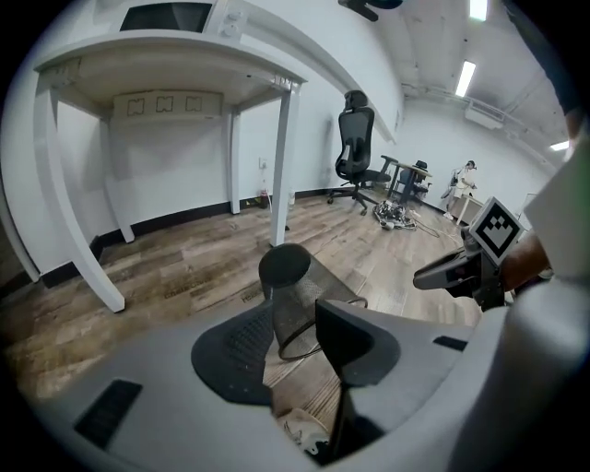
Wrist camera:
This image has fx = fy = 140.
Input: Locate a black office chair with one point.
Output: [355, 152]
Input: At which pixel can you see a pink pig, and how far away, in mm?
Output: This image doesn't seem to have a pink pig in it.
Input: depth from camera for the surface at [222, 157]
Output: 788 millimeters
